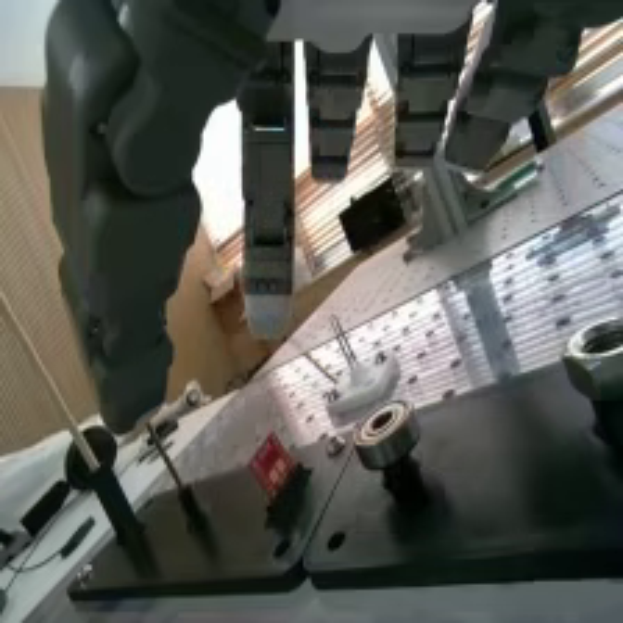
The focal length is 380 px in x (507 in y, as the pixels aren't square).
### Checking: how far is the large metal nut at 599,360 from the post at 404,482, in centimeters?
6.7 cm.

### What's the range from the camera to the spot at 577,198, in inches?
12.0 in.

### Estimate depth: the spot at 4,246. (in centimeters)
227.2 cm.

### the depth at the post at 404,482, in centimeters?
13.4 cm.

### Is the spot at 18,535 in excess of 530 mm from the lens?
Yep.

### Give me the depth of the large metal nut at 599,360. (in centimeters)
9.5 cm.

